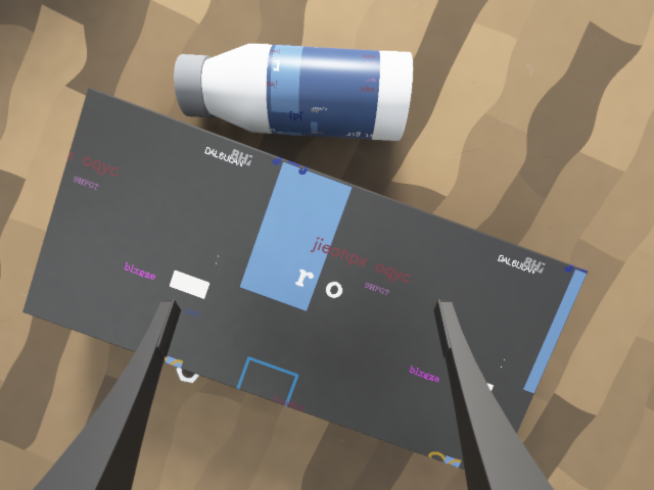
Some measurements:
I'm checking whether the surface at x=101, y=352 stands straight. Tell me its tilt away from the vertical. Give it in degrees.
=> 90
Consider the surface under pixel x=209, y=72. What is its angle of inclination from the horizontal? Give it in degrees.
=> 23
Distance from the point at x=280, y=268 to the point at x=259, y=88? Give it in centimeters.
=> 8.6
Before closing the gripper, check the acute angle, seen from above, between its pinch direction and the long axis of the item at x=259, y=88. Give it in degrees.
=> 4
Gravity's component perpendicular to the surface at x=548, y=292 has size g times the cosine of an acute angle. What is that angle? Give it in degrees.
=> 0
